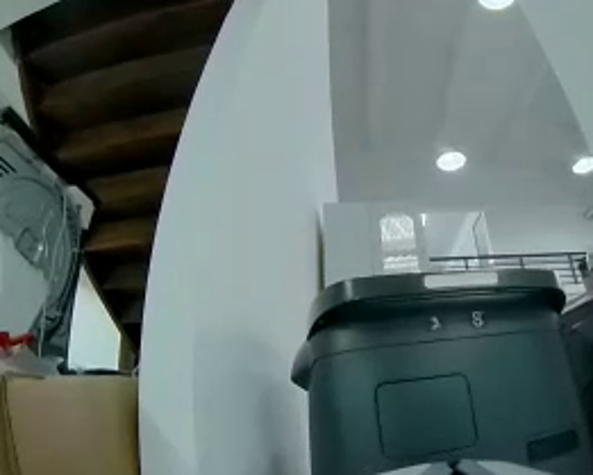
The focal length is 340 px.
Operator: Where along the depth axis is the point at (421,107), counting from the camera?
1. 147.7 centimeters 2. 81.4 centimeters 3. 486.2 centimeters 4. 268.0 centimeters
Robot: 3. 486.2 centimeters
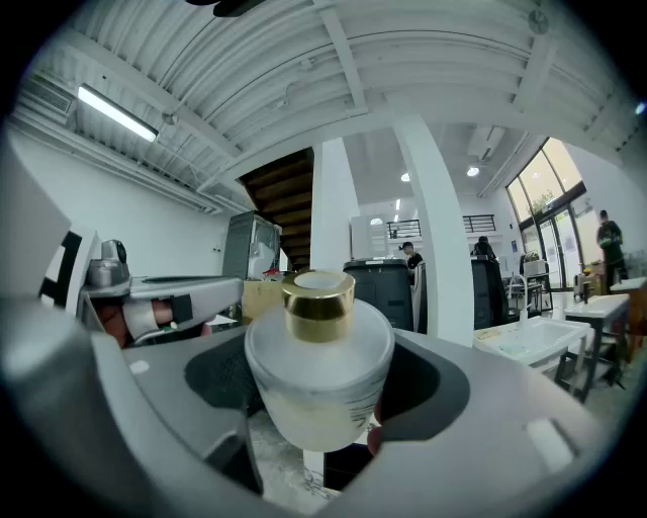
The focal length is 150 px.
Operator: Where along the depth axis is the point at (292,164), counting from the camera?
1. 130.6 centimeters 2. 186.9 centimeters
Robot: 2. 186.9 centimeters
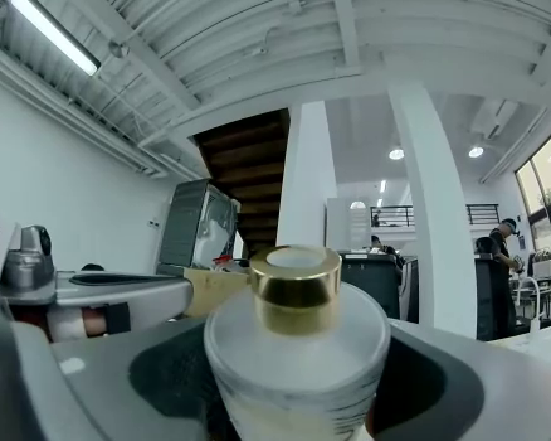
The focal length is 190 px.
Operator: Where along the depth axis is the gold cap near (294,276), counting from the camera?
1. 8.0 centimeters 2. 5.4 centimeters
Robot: 2. 5.4 centimeters
